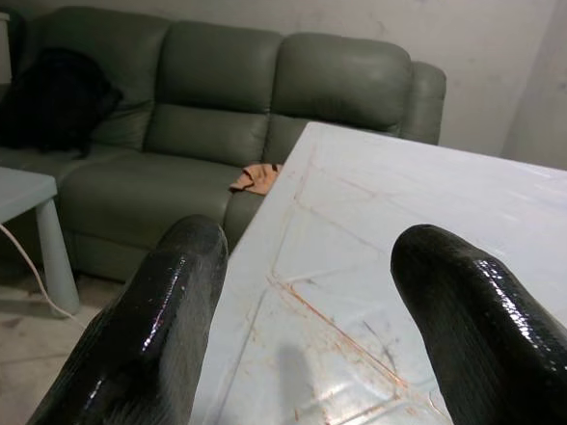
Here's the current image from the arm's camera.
**How far is pixel x=506, y=202 from pixel x=497, y=224?
[A] 2.3 inches
[B] 4.1 inches**
B

**How far is pixel x=339, y=241 from pixel x=490, y=334?
[A] 3.2 inches
[B] 6.1 inches
[C] 11.6 inches
[D] 1.7 inches**
C

**How far is pixel x=389, y=197 from pixel x=400, y=193?
[A] 0.5 inches
[B] 1.1 inches**
B

**Which is closer to where the photo was taken from, pixel x=497, y=224 or pixel x=490, y=334?
[A] pixel x=490, y=334
[B] pixel x=497, y=224**
A

**In terms of depth, which comes first from the camera: pixel x=389, y=197 or pixel x=257, y=253?
[A] pixel x=389, y=197
[B] pixel x=257, y=253**
B

**How far does the camera sit from pixel x=400, y=193?
[A] 40.9 inches
[B] 19.9 inches
[C] 84.3 inches
[D] 173.6 inches**
B

**Camera-to-pixel x=506, y=202 range?
[A] 36.9 inches
[B] 11.8 inches
[C] 20.9 inches**
C

**Camera distance of pixel x=339, y=241?
[A] 14.1 inches
[B] 8.6 inches**
A

